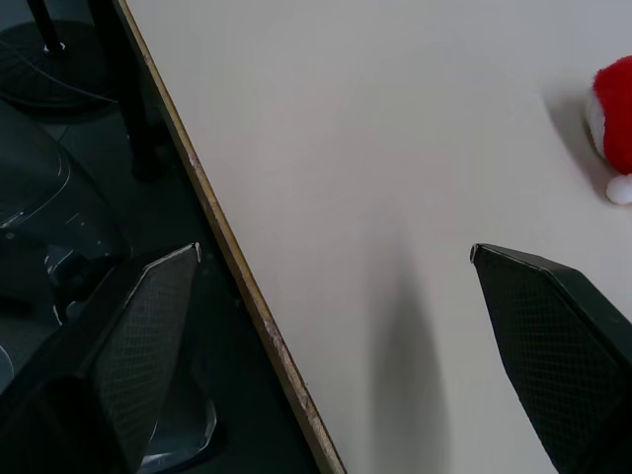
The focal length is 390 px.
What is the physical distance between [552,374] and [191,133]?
146 mm

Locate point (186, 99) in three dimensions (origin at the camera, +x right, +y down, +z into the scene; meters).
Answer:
(-0.055, -0.060, 0.172)

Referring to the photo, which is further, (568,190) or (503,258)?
(568,190)

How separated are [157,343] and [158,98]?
13.9cm

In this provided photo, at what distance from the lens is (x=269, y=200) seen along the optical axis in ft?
0.491

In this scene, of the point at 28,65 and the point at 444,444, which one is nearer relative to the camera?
the point at 444,444

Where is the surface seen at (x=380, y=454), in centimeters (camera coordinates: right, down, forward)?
(2.0, 6.3, 11.1)

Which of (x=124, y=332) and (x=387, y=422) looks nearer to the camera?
(x=124, y=332)

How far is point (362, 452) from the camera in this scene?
0.362 ft

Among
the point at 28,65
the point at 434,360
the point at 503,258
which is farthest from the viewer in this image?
the point at 28,65

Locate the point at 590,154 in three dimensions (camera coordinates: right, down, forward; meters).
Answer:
(0.133, -0.038, 0.183)

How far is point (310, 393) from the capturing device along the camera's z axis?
11.5 cm

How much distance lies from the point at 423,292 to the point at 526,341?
0.206ft

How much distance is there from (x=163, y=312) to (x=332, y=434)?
65 millimetres

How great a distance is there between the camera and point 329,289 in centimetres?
13.5

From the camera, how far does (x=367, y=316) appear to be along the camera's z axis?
5.21 inches

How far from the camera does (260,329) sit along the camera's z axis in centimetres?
12.6

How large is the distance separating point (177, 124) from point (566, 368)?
0.154 m

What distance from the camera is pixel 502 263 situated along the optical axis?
0.088m

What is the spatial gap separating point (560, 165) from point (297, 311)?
0.142m

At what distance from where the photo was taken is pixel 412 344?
0.129 metres

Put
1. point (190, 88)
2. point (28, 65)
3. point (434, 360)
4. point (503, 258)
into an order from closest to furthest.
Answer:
1. point (503, 258)
2. point (434, 360)
3. point (190, 88)
4. point (28, 65)

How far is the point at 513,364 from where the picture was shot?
0.266 ft
